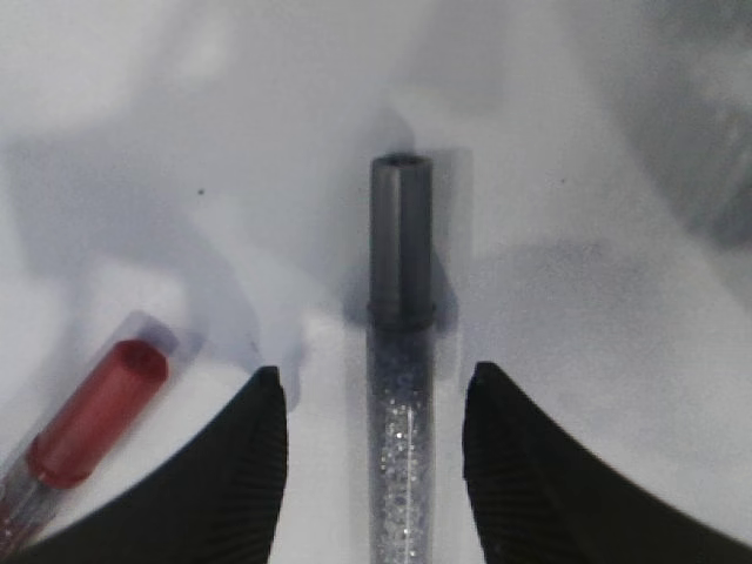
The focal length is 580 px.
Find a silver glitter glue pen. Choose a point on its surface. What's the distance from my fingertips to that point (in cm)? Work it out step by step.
Where the fingertips would meet: pixel (373, 380), depth ≈ 12.1 cm
Silver glitter glue pen: pixel (401, 334), depth ≈ 11.2 cm
Forward = object depth - fingertip depth = 11.2 - 12.1 = -0.9 cm
Right of the fingertips ≈ 0.6 cm
Down from the fingertips ≈ -1.1 cm
Straight-line distance = √(forward² + right² + down²) = √((-0.9)² + 0.6² + (-1.1)²) = 1.5 cm
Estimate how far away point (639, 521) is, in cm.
6.7
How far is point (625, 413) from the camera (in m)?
0.134
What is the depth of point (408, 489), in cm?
12.8
